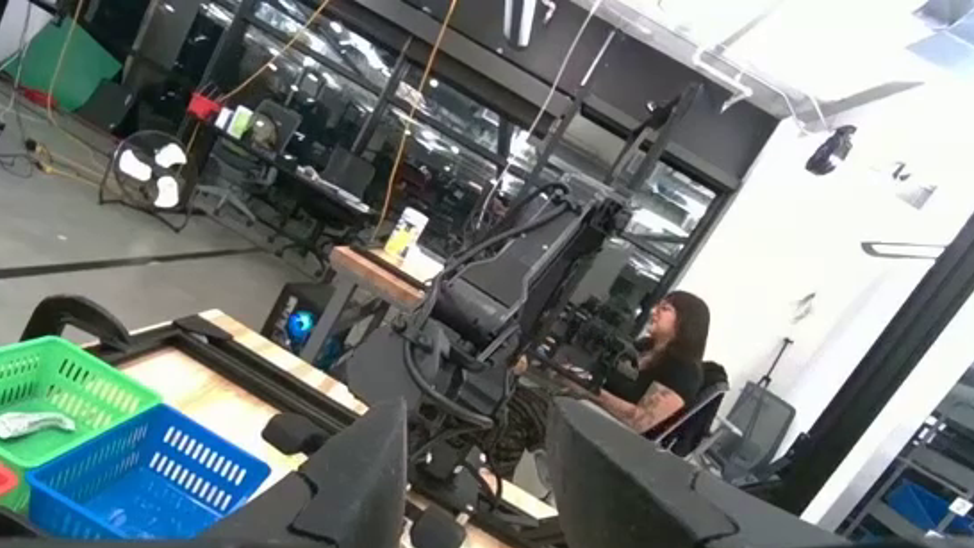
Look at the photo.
- In order to align with the blue bin at (148,482), should the arm translate left or right?
= left
- What up/down adjustment of the end effector, in its own frame, centers it on the blue bin at (148,482) (m)?
= down: 0.226
- In the direction the gripper is pointing, how far off is the blue bin at (148,482) (m)? Digits only.
= 0.303
